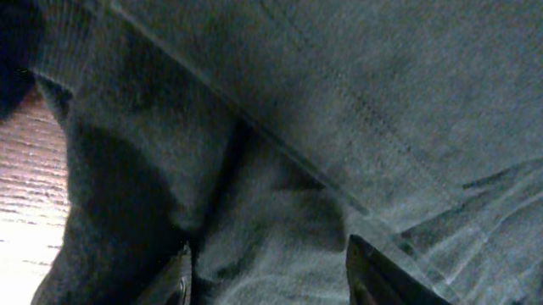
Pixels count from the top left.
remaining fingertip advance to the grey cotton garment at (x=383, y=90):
1.4 centimetres
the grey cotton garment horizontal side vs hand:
right
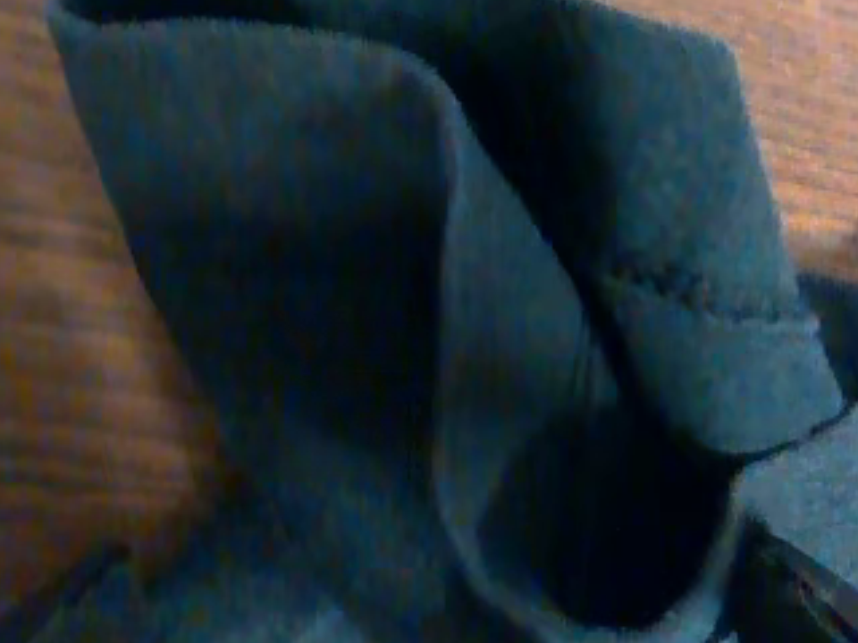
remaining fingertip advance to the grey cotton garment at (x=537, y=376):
2.1 centimetres
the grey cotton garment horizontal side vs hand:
right
